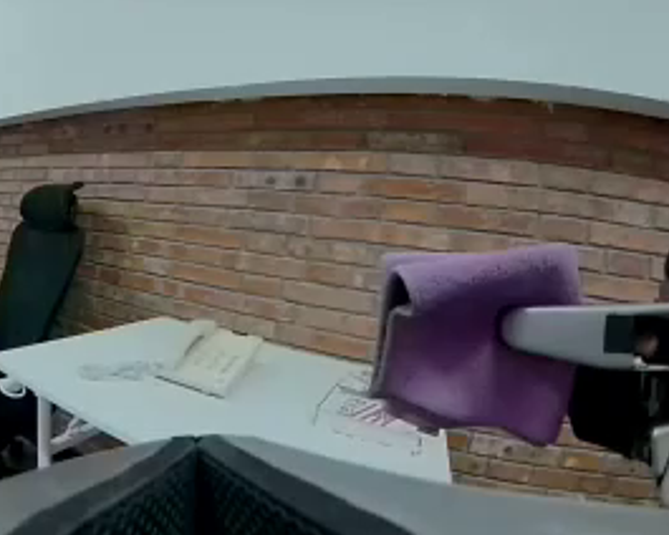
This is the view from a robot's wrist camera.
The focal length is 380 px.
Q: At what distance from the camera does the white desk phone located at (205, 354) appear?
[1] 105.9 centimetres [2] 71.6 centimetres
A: 2
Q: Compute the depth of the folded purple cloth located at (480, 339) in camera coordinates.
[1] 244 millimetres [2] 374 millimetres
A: 1
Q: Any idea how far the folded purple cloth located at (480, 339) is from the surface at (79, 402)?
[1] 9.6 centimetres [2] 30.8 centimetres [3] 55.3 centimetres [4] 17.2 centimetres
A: 3
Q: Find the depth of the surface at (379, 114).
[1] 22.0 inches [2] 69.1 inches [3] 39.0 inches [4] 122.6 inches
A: 3
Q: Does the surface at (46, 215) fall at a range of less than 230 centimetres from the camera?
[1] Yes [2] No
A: 1
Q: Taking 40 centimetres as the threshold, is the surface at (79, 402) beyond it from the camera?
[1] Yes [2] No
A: 1
